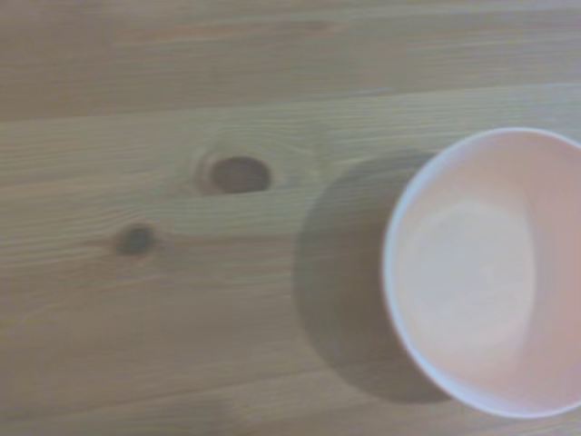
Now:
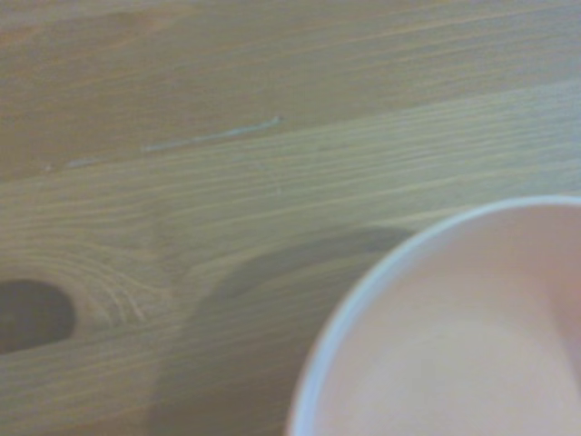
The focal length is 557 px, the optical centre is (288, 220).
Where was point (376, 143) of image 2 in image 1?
[442, 107]
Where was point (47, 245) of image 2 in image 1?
[259, 139]
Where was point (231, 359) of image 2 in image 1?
[349, 214]
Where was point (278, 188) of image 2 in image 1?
[383, 126]
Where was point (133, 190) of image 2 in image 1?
[305, 116]
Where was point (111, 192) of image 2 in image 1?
[294, 116]
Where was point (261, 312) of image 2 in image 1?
[367, 192]
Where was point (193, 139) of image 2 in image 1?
[339, 92]
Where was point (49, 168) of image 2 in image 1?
[263, 99]
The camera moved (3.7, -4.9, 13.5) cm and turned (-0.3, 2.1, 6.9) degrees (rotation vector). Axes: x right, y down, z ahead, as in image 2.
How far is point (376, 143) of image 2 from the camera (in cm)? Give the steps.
In image 1: (442, 107)
Lens distortion: small
With the camera's turn undone = (442, 107) rotated by (0.3, -2.1, -6.9) degrees = (406, 89)
Shift in y = 89 − 143 = -54 px
Pixels from centre = 89 − 220 = -131 px
Depth = (focal length × move down − pixels from centre × move ahead) ÷ shift = (557 × (-4.9) − (-131) × 13.5) ÷ (-54) = (-2729.3 − (-1768.5)) ÷ (-54) = -960.8 ÷ (-54) = 17.8 cm
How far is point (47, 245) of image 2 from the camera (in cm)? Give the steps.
In image 1: (259, 139)
Lens distortion: small
With the camera's turn undone = (259, 139) rotated by (0.3, -2.1, -6.9) degrees = (229, 141)
Shift in x = 229 − 47 = 182 px
Pixels from centre = 229 − 288 = -59 px
Depth = (focal length × move right − pixels from centre × move ahead) ÷ shift = (557 × 3.7 − (-59) × 13.5) ÷ 182 = (2060.9 − (-796.5)) ÷ 182 = 2857.4 ÷ 182 = 15.7 cm
